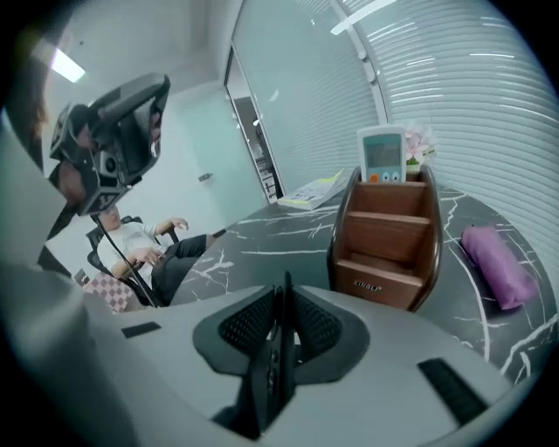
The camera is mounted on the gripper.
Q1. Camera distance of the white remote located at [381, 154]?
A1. Measured from the camera, the white remote located at [381, 154] is 5.1 inches away.

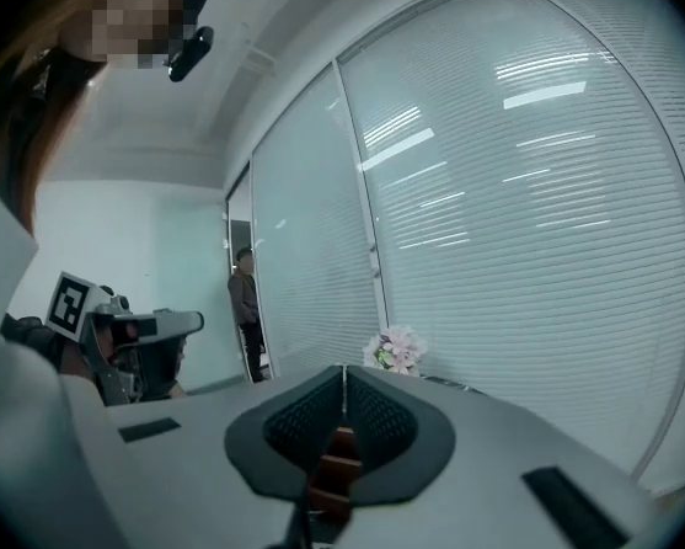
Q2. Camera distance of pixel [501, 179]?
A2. Measured from the camera, pixel [501, 179] is 15.3 inches away.

